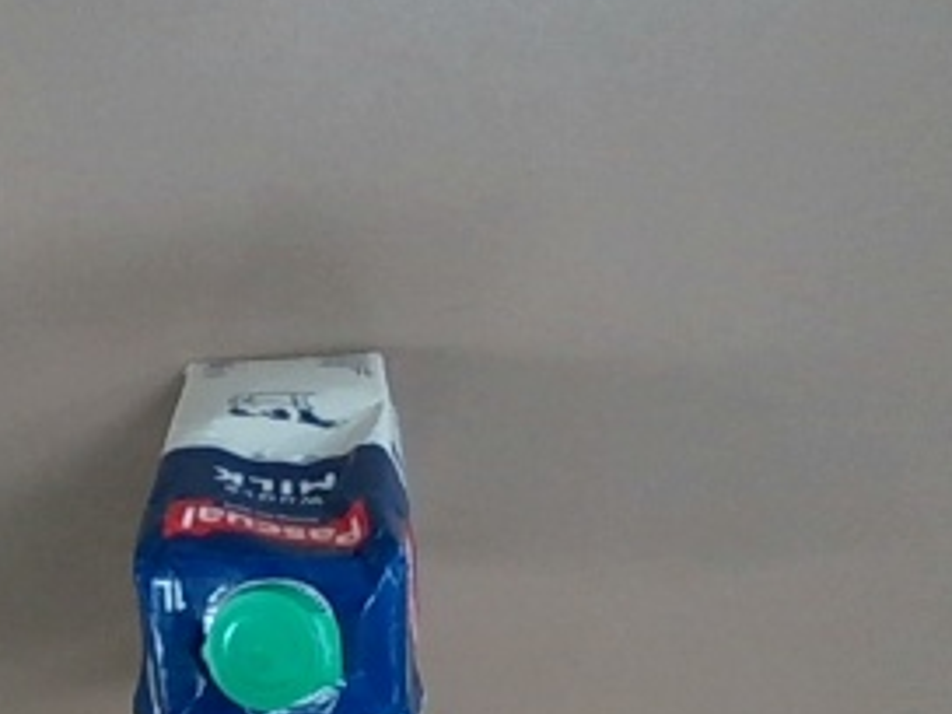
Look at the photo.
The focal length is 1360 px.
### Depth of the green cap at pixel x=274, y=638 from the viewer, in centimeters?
32.9 centimetres

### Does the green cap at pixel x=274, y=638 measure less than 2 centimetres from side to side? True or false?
false

